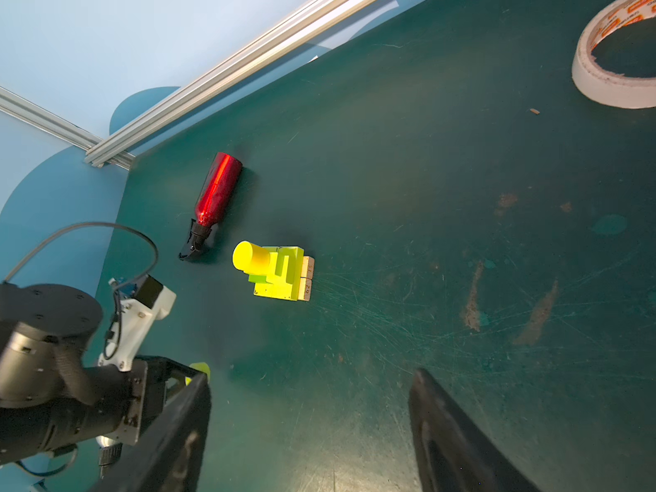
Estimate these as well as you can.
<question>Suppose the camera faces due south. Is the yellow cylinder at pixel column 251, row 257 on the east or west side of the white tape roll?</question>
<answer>east</answer>
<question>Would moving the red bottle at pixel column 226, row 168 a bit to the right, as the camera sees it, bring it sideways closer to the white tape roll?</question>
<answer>yes</answer>
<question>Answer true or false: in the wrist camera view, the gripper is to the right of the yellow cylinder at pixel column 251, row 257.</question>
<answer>true</answer>
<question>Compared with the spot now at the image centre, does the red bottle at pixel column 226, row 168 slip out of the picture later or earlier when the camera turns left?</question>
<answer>later</answer>
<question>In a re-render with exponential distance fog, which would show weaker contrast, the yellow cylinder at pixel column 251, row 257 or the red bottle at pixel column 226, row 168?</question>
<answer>the red bottle</answer>
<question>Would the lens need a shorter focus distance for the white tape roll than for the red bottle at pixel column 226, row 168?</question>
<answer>yes</answer>
